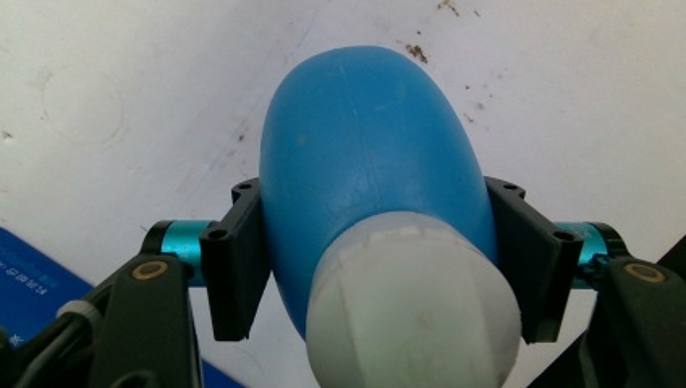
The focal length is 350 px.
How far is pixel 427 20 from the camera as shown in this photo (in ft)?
0.708

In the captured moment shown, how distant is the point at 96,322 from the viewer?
64 millimetres

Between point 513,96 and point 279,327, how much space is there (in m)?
0.229

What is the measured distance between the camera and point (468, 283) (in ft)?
0.130

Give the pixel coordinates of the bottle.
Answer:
(364, 170)

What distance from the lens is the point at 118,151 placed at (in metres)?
0.228

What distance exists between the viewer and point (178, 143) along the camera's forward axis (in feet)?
0.748

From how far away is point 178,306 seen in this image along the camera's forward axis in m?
0.061

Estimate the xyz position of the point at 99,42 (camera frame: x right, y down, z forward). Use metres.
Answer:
(-0.149, -0.093, 0.213)

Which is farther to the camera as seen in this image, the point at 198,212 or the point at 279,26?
the point at 198,212

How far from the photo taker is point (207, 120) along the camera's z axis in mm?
225

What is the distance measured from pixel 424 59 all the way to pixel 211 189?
16.3cm

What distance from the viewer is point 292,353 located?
26.4 cm

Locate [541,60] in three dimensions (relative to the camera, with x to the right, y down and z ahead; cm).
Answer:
(12.7, -8.6, 22.3)

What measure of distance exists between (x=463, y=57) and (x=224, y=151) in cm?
16.5

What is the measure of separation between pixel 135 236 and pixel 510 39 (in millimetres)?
280

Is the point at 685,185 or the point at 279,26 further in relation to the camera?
the point at 685,185

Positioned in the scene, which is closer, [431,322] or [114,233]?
[431,322]
